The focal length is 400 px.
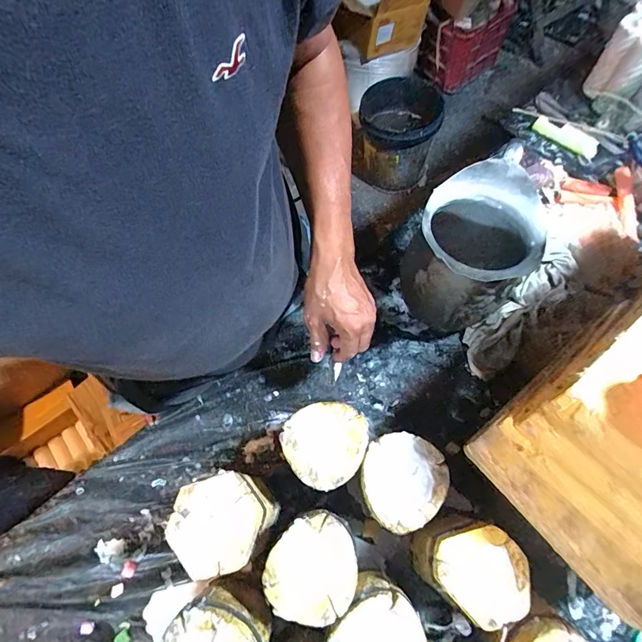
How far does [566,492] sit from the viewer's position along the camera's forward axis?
1.197 feet

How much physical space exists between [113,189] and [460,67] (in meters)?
1.89

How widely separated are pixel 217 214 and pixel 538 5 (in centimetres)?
219.0

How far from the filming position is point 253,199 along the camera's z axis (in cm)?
28.9

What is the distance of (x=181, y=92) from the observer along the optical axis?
0.21m

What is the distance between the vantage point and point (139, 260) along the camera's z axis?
25.3cm

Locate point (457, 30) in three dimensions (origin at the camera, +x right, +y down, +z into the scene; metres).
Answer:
(0.543, -1.154, 1.595)

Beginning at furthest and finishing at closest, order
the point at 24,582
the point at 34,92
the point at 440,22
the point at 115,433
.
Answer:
1. the point at 440,22
2. the point at 115,433
3. the point at 24,582
4. the point at 34,92

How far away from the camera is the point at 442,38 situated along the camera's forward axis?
5.407 ft

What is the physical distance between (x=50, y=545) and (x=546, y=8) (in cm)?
238.1

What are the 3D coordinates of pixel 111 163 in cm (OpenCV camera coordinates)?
(-10.6, -8.0, 20.4)

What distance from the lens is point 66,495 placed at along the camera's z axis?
1.820 feet

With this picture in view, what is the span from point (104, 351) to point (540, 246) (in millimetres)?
462

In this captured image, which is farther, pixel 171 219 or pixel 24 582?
pixel 24 582

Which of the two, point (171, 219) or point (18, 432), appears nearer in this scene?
point (171, 219)

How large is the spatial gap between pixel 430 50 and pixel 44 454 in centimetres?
207.1

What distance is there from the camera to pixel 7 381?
114.6cm

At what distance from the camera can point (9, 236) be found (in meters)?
0.20

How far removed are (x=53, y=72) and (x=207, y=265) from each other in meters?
0.15

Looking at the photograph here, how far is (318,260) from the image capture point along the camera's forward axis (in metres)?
0.46

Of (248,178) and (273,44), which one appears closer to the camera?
(273,44)

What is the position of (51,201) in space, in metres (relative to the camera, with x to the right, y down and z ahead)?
(-0.131, -0.058, 0.196)

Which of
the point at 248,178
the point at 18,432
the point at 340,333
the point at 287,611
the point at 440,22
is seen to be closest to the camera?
the point at 248,178
